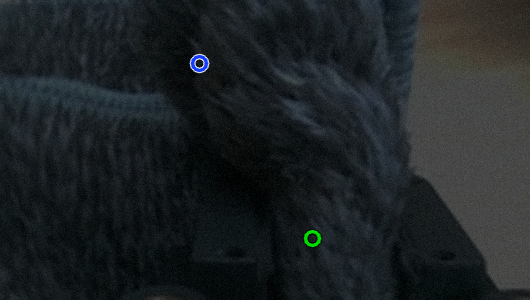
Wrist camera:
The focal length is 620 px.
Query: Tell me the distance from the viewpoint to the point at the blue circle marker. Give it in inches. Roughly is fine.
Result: ~4 in
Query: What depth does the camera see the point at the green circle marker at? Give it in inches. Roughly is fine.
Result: ~3 in
